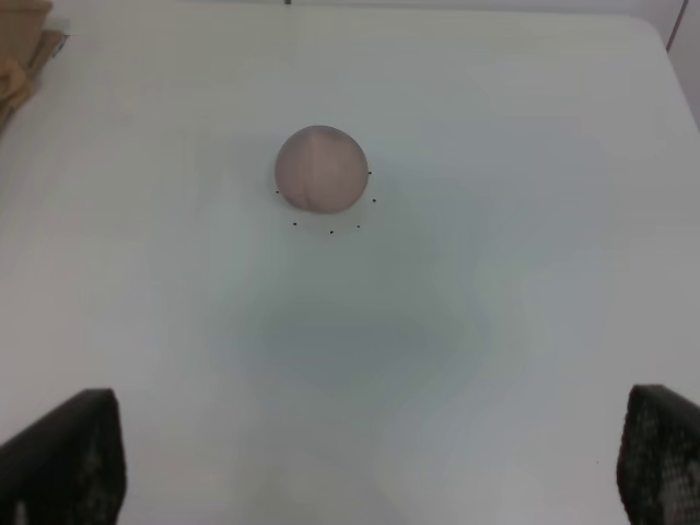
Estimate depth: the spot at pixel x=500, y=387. Approx. 0.414 meters
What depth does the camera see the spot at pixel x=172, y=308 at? Approx. 0.442 meters
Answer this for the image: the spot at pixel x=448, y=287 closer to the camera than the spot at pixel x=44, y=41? Yes
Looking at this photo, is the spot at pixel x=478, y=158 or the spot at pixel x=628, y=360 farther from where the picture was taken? The spot at pixel x=478, y=158
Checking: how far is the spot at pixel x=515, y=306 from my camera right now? Approx. 0.455 meters
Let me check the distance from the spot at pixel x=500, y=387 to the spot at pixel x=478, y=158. Approx. 0.214 meters
